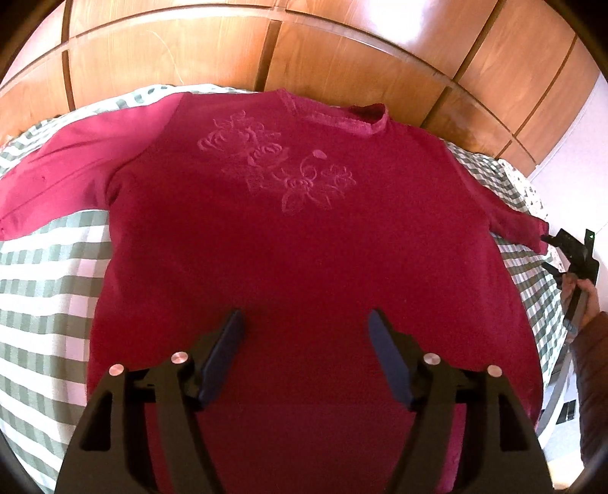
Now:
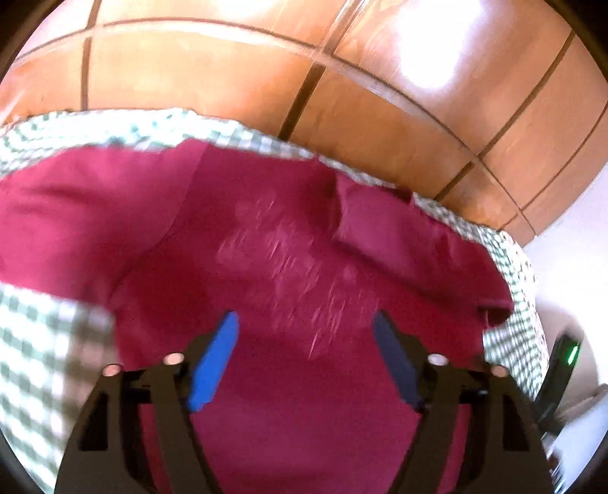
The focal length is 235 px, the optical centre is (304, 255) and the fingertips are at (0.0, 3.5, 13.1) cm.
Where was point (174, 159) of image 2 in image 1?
[156, 108]
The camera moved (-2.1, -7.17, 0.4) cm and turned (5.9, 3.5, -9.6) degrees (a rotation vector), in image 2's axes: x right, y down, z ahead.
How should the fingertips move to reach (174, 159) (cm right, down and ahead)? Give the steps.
In image 1: (156, 108)
Lens distortion: too large to triangulate
Depth ≈ 17.0 cm
Right of the camera ≈ -11.4 cm
Down from the camera ≈ -8.4 cm
Offset = (right, down, depth) - fingertips = (-11.4, -8.4, 17.0) - (0.0, 3.5, 13.1) = (-11.4, -11.9, 3.9) cm
Would closing now pinch that exact spot? no
